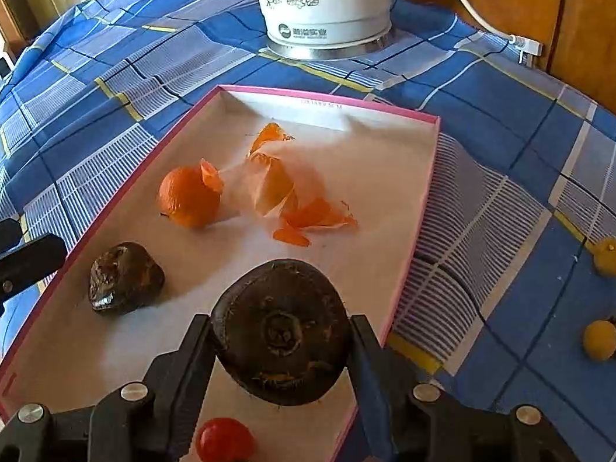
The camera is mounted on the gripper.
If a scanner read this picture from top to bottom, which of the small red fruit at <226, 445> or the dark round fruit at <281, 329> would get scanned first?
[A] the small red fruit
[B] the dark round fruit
[B]
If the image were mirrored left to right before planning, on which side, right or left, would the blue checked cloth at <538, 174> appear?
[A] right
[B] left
[B]
